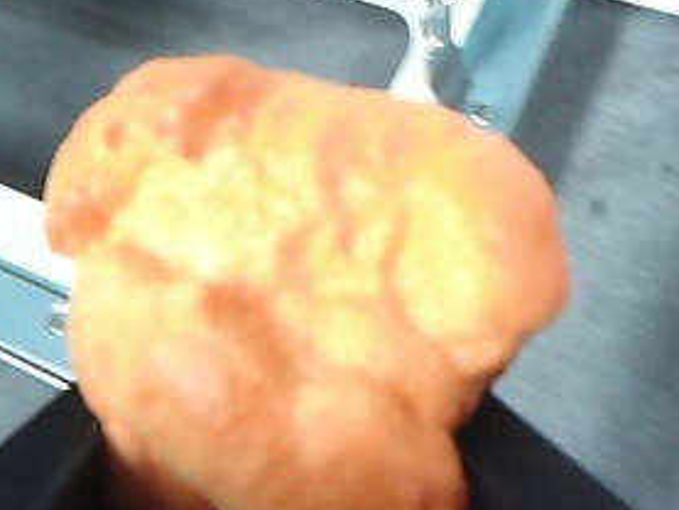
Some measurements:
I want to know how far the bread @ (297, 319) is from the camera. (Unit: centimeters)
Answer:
The camera is 9.4 cm from the bread @ (297, 319).
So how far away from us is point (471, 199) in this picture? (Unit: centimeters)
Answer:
About 9.7 cm from the camera.
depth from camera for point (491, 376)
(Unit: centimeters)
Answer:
Approximately 9.8 cm.
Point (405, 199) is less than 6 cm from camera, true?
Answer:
no
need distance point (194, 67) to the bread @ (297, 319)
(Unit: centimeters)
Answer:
Approximately 2.9 cm.
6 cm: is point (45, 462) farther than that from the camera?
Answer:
yes
